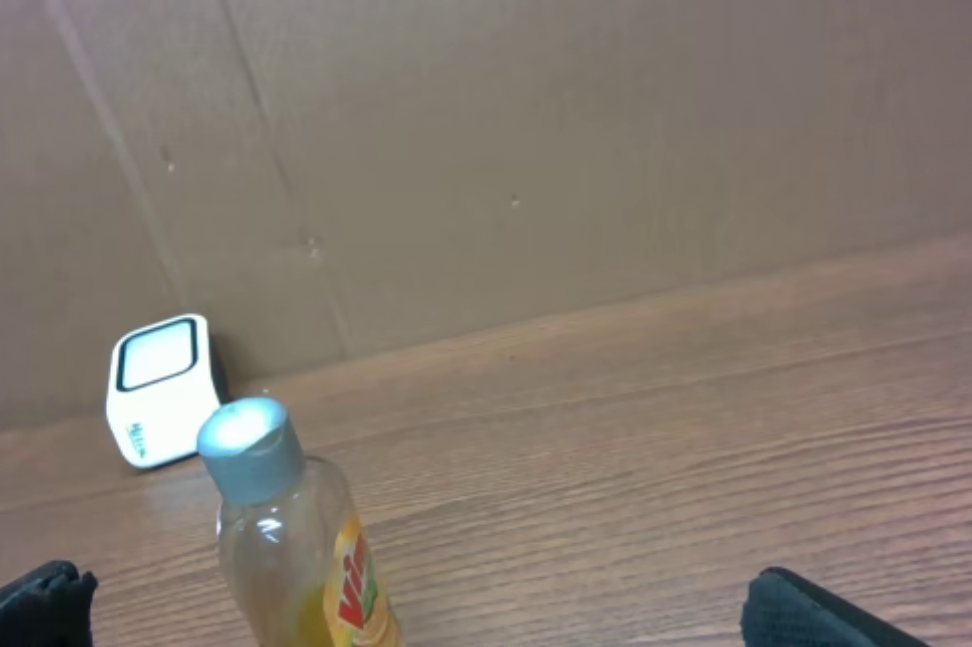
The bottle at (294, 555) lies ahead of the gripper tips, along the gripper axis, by 10 cm.
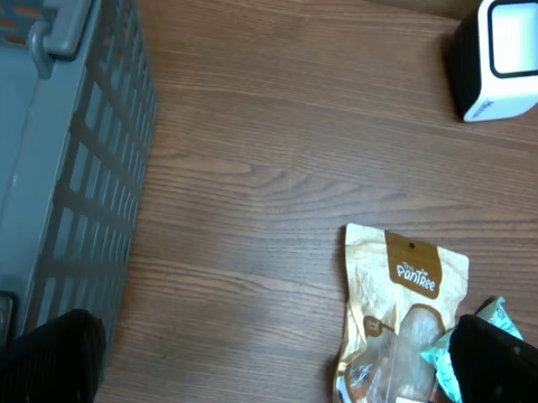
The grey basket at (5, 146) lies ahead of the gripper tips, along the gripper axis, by 31 cm.
